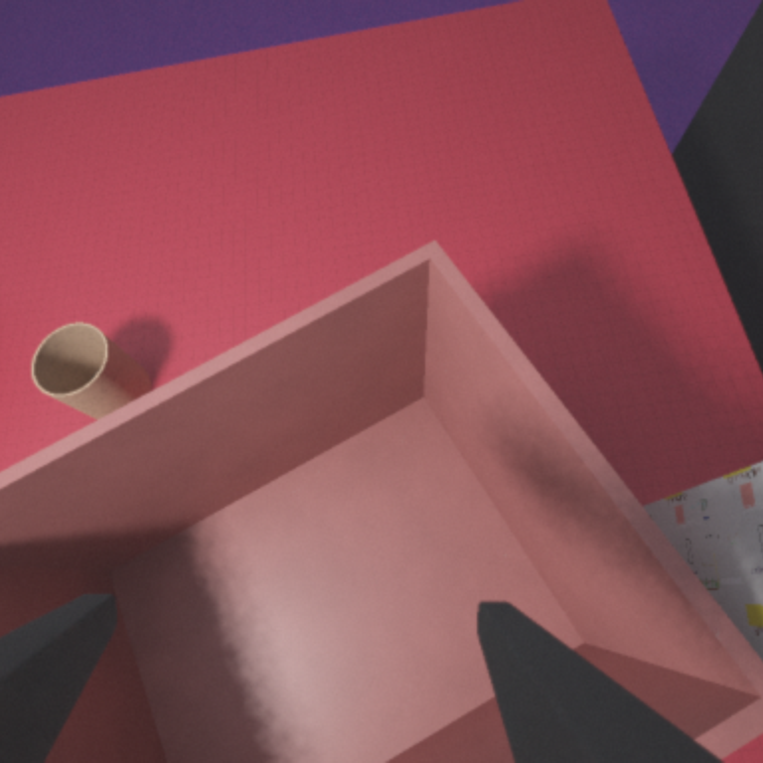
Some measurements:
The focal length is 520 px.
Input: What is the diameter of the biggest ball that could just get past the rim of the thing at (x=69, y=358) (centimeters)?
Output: 5
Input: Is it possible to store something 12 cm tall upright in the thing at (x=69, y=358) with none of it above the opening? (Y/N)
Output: N
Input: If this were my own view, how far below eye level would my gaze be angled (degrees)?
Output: 68
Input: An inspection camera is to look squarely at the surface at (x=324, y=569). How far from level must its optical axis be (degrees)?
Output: 90
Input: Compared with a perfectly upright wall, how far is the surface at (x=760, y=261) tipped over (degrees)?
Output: 0
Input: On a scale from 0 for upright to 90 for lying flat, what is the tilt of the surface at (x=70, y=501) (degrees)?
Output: 0
